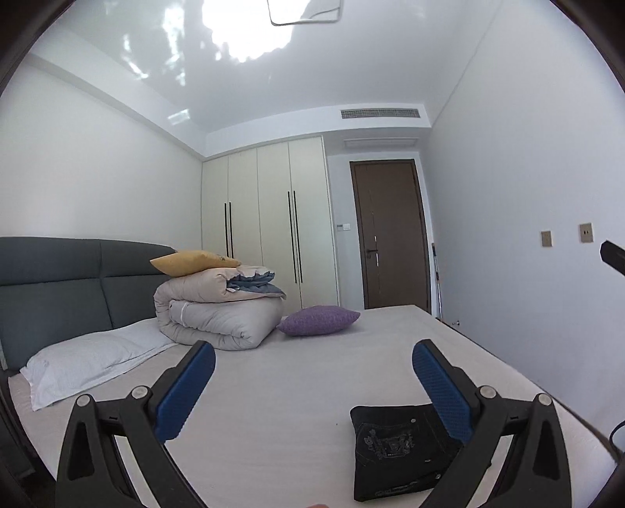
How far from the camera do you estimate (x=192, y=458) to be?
0.342 m

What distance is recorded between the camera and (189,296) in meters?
1.213

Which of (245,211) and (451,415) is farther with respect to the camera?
(245,211)

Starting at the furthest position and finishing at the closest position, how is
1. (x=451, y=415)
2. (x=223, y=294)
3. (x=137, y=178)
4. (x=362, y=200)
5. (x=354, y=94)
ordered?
(x=362, y=200)
(x=354, y=94)
(x=137, y=178)
(x=223, y=294)
(x=451, y=415)

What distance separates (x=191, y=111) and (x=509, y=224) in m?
3.663

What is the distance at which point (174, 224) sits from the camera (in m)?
2.329

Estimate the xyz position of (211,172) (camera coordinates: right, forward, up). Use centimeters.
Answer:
(-136.1, 286.0, 134.5)

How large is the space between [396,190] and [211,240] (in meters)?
2.770

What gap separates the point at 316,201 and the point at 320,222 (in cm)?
26.5

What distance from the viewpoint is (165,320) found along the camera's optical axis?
1.293 meters

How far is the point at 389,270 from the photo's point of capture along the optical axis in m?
3.458

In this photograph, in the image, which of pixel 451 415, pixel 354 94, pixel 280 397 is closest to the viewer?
pixel 451 415

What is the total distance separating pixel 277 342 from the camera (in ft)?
3.960

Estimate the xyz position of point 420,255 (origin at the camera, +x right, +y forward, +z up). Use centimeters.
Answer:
(164.6, 338.8, 24.8)

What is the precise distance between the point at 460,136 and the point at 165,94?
3316 millimetres

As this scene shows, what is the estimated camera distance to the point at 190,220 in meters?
2.635

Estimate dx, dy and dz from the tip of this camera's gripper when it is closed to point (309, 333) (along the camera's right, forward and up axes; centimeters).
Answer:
(-1.4, 115.0, -30.5)

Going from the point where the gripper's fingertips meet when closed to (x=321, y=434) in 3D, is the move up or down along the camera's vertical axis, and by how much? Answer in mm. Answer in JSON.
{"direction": "down", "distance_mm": 321}

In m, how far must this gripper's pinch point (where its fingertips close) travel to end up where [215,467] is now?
0.442

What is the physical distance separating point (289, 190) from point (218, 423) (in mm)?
2708

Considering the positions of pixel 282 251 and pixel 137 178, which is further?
pixel 282 251

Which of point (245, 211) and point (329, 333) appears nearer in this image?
point (329, 333)

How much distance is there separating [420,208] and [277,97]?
2608 mm

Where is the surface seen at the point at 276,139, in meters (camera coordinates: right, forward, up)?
(-0.459, 2.750, 1.712)

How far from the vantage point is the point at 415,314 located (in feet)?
4.627

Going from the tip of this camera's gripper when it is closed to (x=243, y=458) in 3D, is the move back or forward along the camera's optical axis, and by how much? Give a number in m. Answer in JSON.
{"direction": "forward", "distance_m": 0.229}

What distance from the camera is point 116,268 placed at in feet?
4.620
